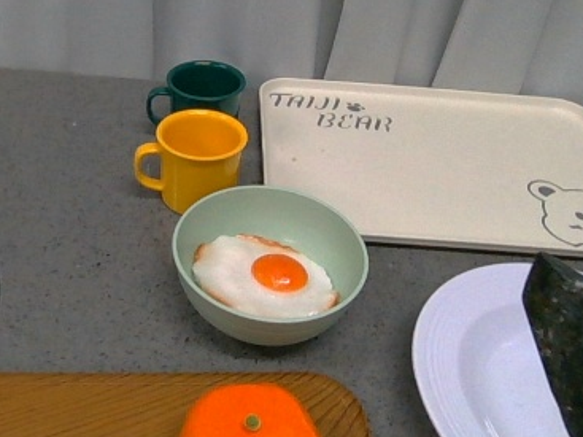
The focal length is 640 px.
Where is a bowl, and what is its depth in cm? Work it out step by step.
Position in the image: (286, 216)
Edge pixels: (180, 221), (348, 304)
Apparent size = sqrt((348 - 180)^2 + (304 - 221)^2) = 187 px
Real size: about 13.2 cm
Distance from the camera = focal length * real size / apparent size = 640 * 13.2 / 187 = 45.2 cm
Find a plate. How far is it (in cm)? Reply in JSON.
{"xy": [480, 377], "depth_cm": 40.8}
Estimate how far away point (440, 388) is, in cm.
37.7
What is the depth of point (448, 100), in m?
0.733
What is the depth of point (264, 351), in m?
0.431
